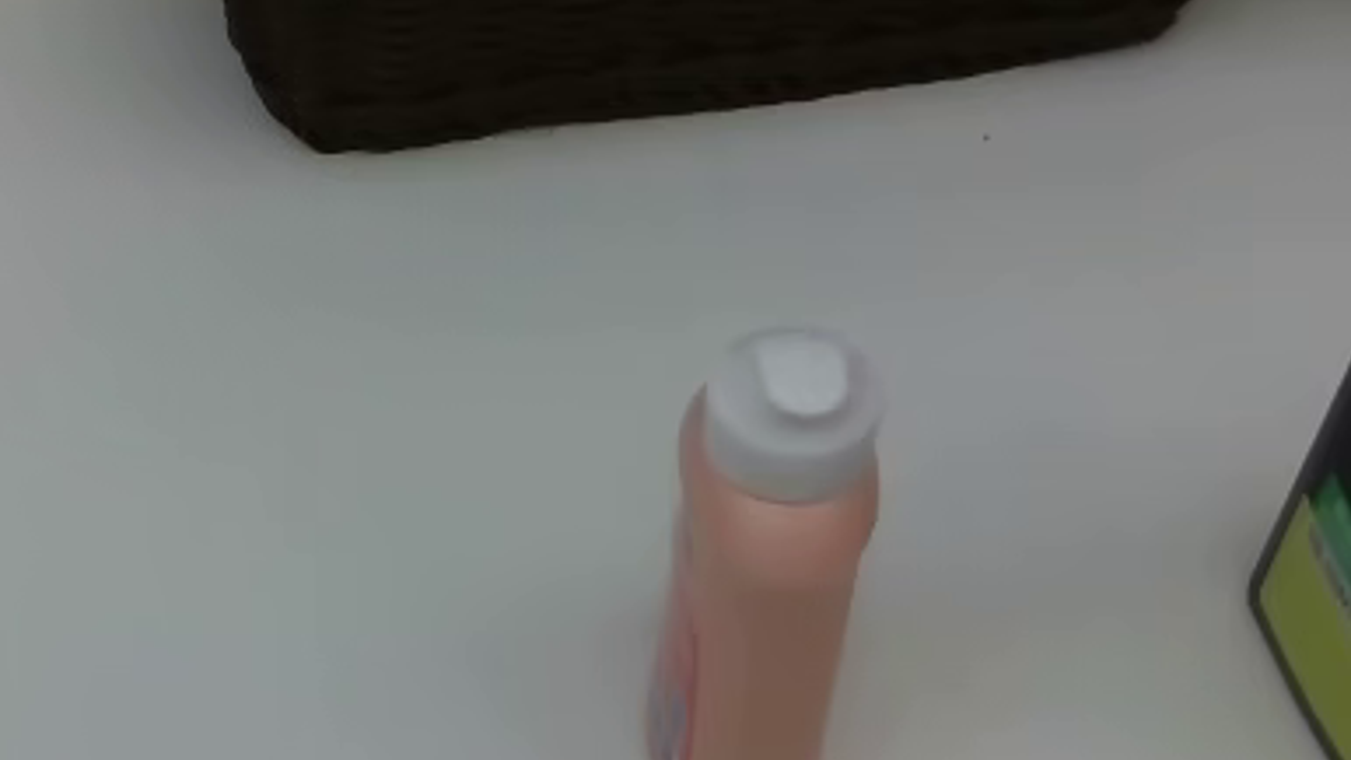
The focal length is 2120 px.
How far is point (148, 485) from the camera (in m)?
0.482
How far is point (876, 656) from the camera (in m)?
0.450
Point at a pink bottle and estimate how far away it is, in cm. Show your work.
Position in the image: (782, 429)
Endpoints: (675, 572), (852, 593)
Apparent size = √((852 − 675)² + (593 − 572)²) = 178 px
Real size ≈ 3.1 cm
Distance from the camera = focal length × real size / apparent size = 2120 × 3.1 / 178 = 36.9 cm
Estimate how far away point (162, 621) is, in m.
0.459
